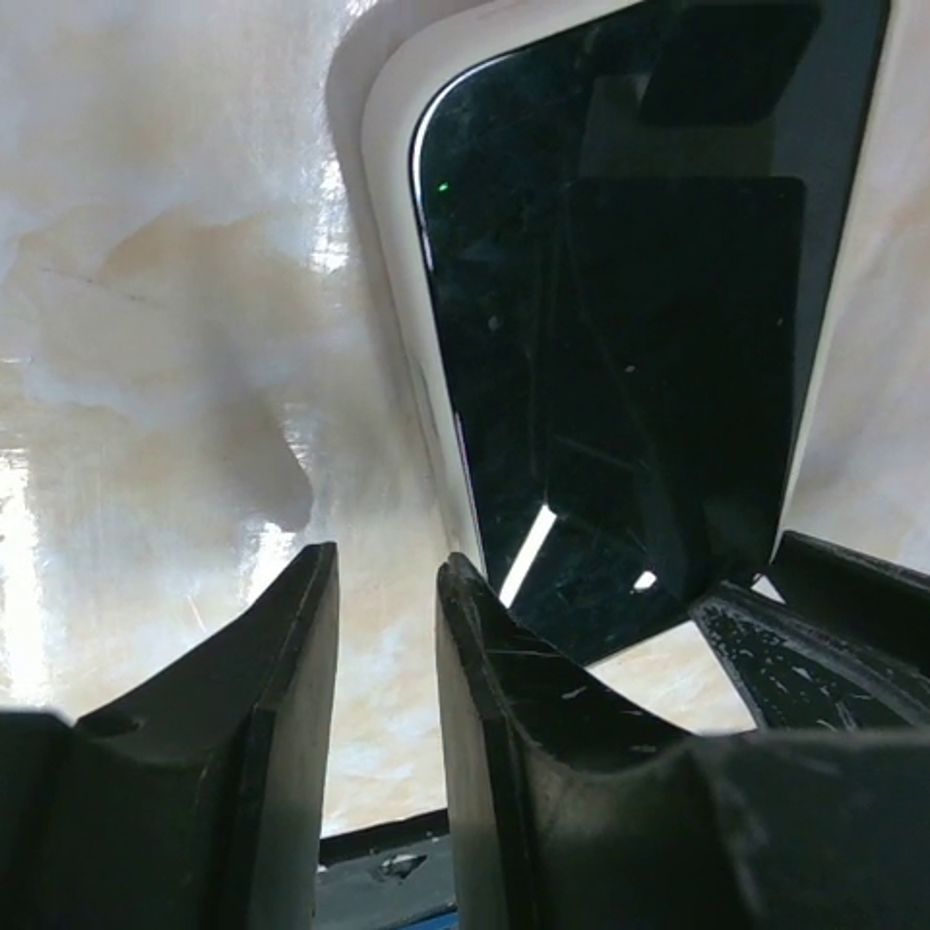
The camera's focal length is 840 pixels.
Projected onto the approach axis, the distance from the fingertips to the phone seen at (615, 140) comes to 2.2 centimetres.
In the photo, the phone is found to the right of the gripper.
